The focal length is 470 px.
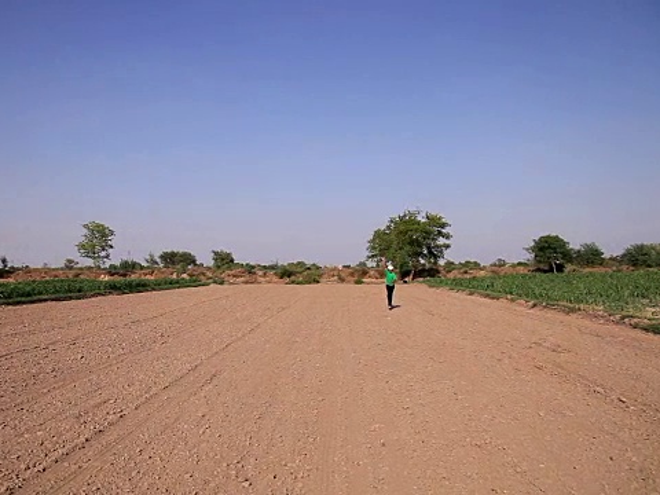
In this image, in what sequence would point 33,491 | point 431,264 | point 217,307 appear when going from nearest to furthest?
point 33,491, point 217,307, point 431,264

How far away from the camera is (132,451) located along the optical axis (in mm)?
4835

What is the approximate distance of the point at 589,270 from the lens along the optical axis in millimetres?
68302

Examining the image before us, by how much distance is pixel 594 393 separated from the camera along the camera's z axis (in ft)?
23.9

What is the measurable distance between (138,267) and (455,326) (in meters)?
70.5

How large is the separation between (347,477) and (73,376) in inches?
237

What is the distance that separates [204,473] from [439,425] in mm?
2903

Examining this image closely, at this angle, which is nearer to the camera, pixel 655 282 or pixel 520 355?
pixel 520 355

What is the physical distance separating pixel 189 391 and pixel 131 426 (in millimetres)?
1704

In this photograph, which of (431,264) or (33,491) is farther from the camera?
(431,264)

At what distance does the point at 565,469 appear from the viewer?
4.63 m

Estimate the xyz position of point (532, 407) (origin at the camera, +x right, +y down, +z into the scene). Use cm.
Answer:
(274, 218, 661)

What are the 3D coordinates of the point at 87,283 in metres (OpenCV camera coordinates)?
(-19.46, 2.94, 36.94)

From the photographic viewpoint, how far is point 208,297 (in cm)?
3032

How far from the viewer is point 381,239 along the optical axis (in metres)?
69.2

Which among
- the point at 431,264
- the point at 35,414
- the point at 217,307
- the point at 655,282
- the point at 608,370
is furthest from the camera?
the point at 431,264

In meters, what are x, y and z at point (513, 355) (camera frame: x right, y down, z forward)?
(3.92, 2.32, 10.42)

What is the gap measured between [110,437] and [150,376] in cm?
314

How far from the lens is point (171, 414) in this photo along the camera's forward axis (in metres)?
6.12

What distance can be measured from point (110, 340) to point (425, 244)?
5537cm

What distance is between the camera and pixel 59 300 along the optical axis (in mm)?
25984

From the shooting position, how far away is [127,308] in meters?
21.8

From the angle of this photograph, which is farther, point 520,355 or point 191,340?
point 191,340
